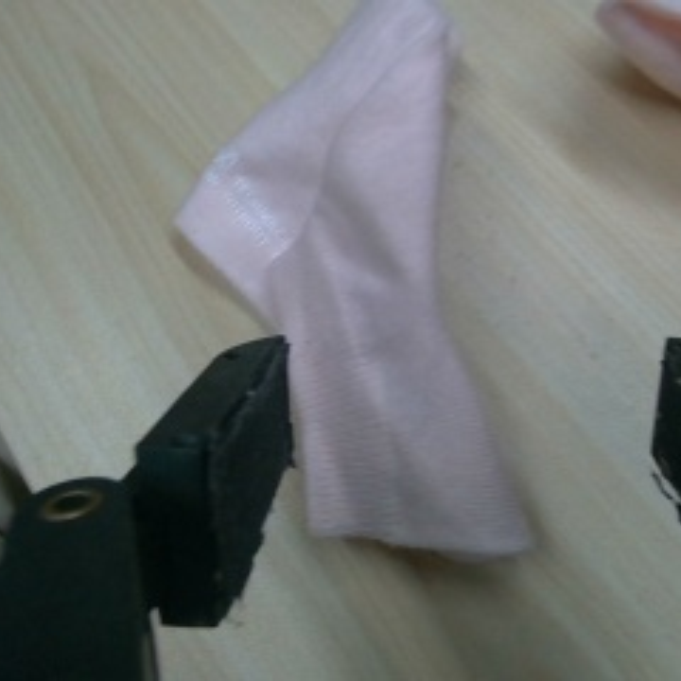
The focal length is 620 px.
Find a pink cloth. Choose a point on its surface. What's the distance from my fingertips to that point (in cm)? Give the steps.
Where the fingertips would meet: pixel (467, 376), depth: about 11.2 cm
Pink cloth: pixel (307, 211), depth: about 15.7 cm
Ahead = object depth - fingertip depth = 15.7 - 11.2 = 4.5 cm
Right of the fingertips: about -3.7 cm
Down from the fingertips: about -3.9 cm
Straight-line distance = sqrt(ahead^2 + right^2 + down^2) = sqrt(4.5^2 + (-3.7)^2 + (-3.9)^2) = 7.0 cm
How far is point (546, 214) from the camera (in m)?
0.164
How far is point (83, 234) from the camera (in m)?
0.162
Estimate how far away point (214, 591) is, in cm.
7.0
